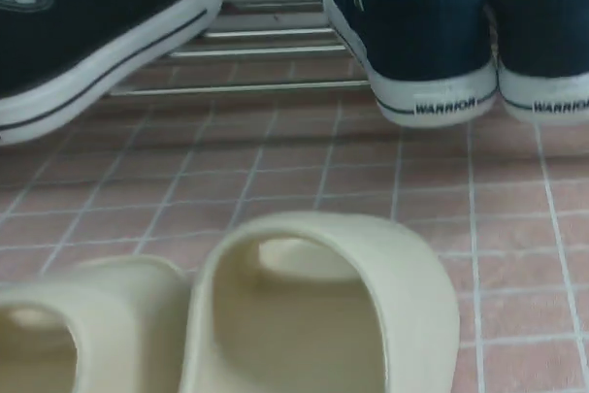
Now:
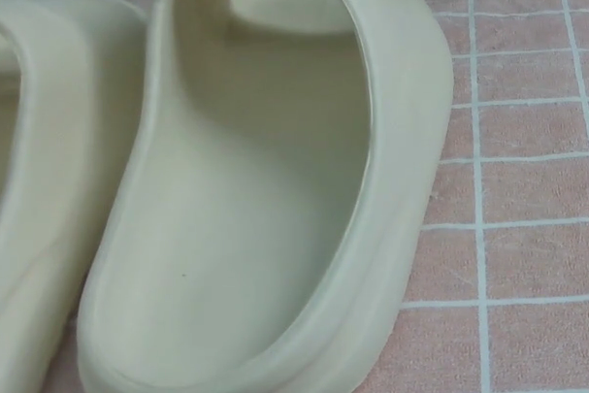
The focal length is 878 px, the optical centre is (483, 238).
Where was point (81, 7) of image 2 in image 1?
[129, 281]
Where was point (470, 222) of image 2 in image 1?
out of view
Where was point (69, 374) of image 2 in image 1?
out of view
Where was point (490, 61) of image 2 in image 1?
[492, 299]
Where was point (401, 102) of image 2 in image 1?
[413, 356]
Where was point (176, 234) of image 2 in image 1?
out of view
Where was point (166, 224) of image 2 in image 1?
out of view
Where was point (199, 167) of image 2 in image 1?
out of view
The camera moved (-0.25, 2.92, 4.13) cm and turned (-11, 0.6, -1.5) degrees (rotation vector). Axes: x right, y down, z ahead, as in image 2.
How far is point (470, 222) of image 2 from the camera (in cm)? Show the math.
Match in image 1: out of view, so can't triangulate
Depth ≈ 34.9 cm
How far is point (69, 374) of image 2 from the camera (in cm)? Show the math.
Match in image 1: out of view, so can't triangulate
Depth ≈ 30.4 cm
